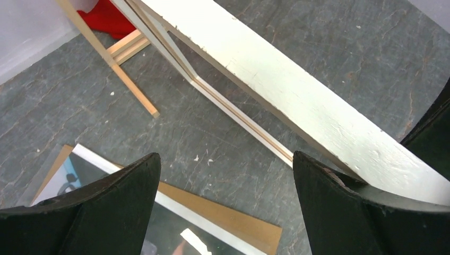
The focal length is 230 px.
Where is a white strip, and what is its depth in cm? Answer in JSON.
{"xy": [360, 148], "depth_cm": 9.4}
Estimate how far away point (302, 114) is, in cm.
9.6
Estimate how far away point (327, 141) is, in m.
0.09
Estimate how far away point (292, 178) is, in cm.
41.1
